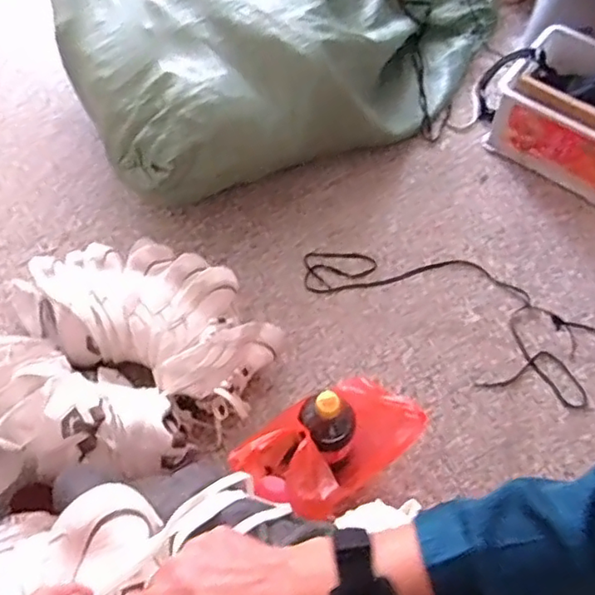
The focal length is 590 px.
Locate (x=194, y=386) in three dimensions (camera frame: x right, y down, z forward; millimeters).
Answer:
(-151, 130, 855)

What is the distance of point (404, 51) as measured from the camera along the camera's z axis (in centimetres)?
129.8

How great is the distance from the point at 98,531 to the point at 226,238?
0.740m

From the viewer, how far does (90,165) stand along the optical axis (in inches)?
46.87

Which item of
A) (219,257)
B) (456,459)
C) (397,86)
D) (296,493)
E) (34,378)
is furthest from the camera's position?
(397,86)

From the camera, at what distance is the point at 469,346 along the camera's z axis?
3.288 feet

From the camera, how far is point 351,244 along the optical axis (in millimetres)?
1100

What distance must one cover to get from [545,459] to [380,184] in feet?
1.928

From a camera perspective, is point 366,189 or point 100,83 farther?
point 366,189

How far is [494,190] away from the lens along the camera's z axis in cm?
114.9

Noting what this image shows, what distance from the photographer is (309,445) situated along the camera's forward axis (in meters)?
0.724

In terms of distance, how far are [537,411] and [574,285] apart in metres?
0.264

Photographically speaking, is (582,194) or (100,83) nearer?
(100,83)

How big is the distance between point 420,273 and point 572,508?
0.784 meters

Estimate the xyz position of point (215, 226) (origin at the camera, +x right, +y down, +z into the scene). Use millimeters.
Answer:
(-156, -135, 1124)

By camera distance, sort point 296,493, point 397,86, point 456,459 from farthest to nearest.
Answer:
point 397,86, point 456,459, point 296,493

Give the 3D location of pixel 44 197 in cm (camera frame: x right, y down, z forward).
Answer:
(-49.8, -19.6, 116.5)

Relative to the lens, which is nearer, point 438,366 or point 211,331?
point 211,331

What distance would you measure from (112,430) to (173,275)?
0.255 metres

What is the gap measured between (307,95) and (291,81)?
4.5cm

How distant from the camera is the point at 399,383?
3.204ft

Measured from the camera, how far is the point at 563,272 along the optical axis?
1067 mm

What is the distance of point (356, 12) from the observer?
4.137ft
